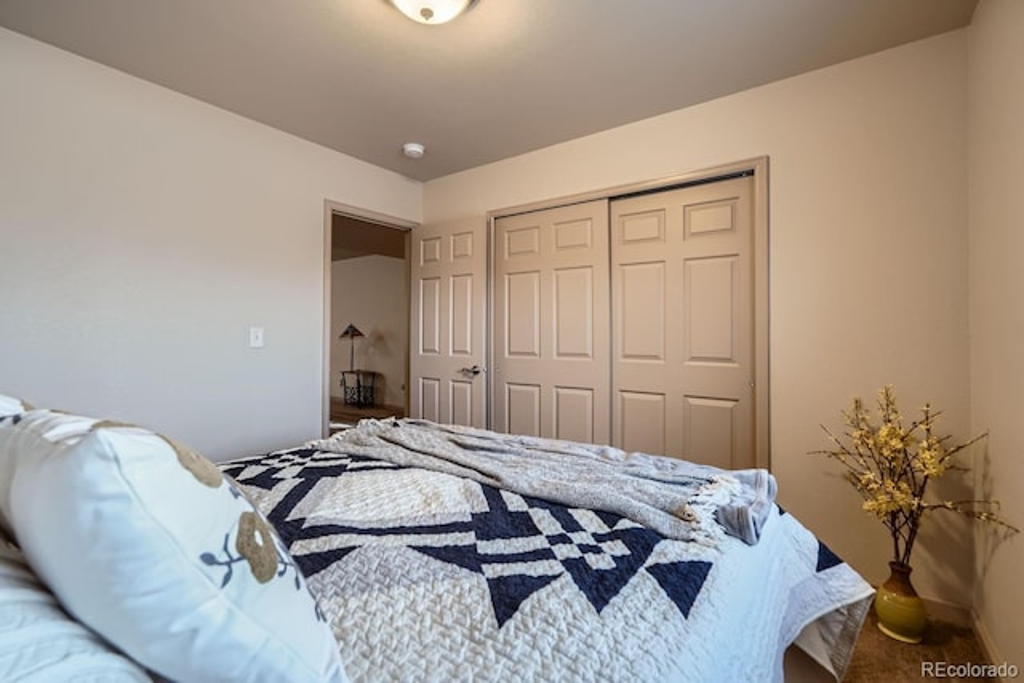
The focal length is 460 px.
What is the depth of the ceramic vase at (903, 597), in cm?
182.5
